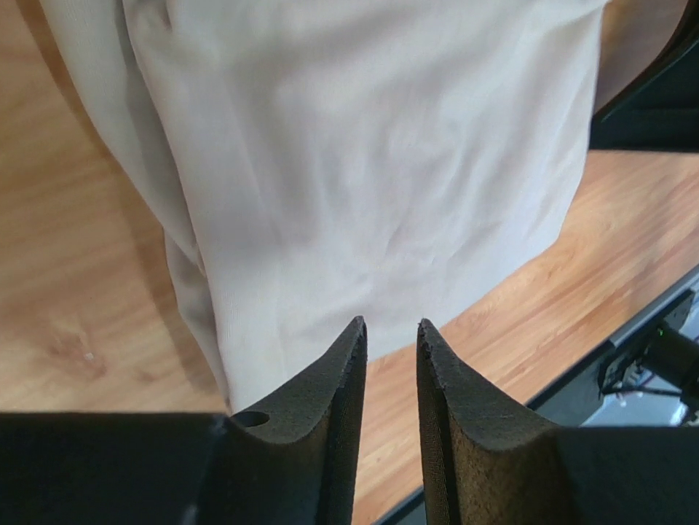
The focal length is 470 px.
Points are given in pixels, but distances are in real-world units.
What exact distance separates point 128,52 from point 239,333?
11.4 cm

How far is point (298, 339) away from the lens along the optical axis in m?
0.233

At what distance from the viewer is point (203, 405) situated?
24.2cm

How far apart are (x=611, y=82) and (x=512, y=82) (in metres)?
0.123

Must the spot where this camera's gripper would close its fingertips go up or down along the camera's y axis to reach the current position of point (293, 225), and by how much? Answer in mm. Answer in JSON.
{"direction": "up", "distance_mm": 36}

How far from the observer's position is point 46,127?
0.516 ft

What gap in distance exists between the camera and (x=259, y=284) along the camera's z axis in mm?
204

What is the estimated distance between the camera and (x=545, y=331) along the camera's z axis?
0.417 meters

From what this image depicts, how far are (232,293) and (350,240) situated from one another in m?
0.056

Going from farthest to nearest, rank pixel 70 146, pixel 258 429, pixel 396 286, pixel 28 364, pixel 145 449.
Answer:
1. pixel 396 286
2. pixel 28 364
3. pixel 70 146
4. pixel 258 429
5. pixel 145 449

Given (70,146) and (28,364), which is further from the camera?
(28,364)

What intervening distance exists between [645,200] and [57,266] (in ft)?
1.476

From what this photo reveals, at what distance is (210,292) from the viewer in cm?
19.7

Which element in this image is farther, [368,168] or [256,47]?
[368,168]

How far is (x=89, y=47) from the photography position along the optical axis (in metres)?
0.152

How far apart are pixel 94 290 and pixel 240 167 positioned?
0.241 feet

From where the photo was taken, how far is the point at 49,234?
0.562ft

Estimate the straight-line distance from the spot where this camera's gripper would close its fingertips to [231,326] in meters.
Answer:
0.086

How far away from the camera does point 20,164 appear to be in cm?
15.8

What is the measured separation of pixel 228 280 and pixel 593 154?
27.8cm

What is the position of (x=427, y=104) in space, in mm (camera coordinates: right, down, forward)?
(36, -72, 213)

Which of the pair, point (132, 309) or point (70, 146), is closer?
point (70, 146)

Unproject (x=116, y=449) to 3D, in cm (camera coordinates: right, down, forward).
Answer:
(-1.6, 1.3, 3.3)

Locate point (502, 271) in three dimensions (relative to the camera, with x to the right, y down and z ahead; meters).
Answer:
(0.103, 0.006, 0.308)

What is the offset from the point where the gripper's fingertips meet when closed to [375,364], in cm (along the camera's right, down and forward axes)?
(0.4, 4.5, 15.4)

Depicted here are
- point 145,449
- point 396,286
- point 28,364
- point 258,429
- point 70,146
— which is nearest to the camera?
point 145,449

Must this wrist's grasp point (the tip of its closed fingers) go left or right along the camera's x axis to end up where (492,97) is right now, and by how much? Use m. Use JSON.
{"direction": "right", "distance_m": 0.058}
